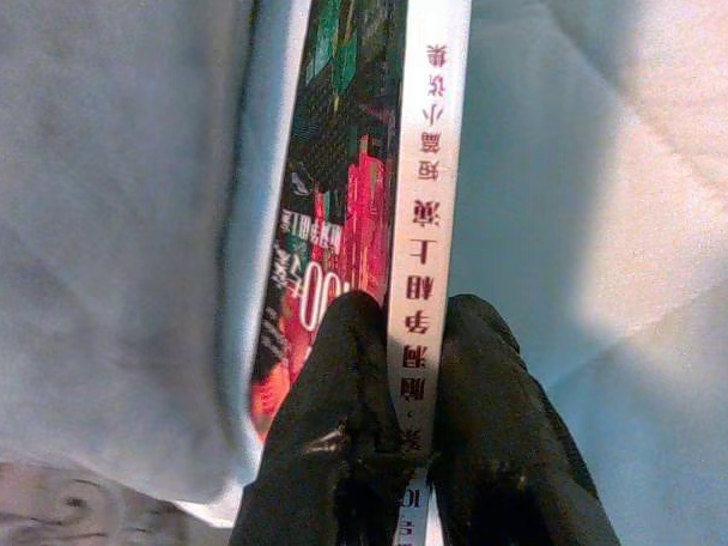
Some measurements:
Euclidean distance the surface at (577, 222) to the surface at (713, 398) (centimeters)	4.9
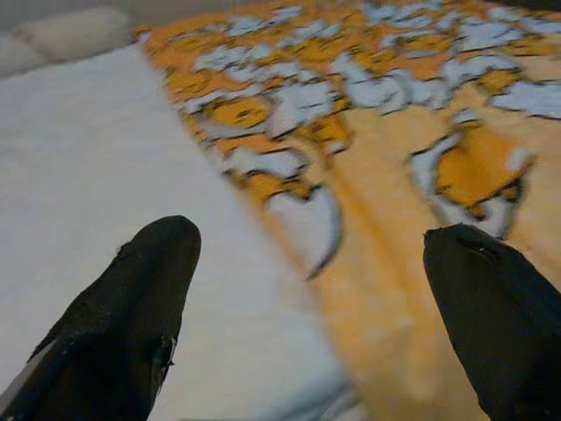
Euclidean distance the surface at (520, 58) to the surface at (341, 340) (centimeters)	60.8
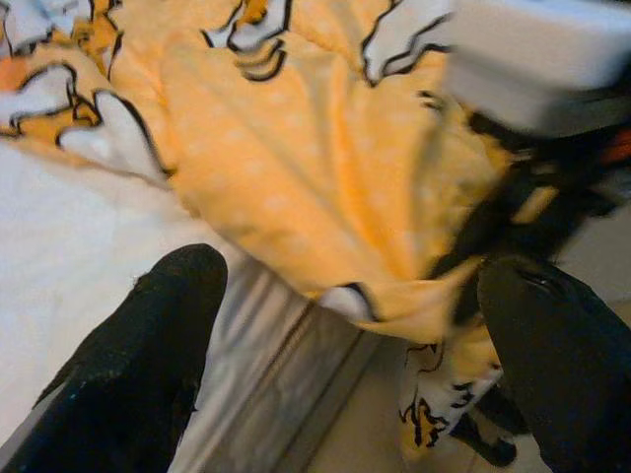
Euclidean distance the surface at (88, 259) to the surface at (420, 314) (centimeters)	24.2
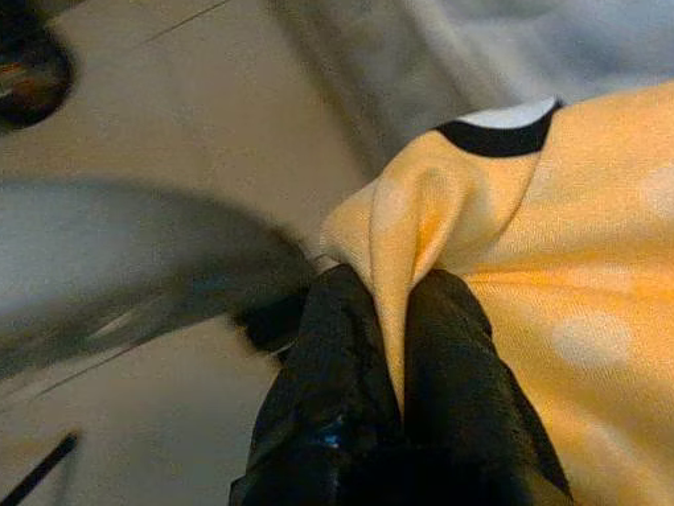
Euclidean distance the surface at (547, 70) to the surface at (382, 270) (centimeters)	20.0
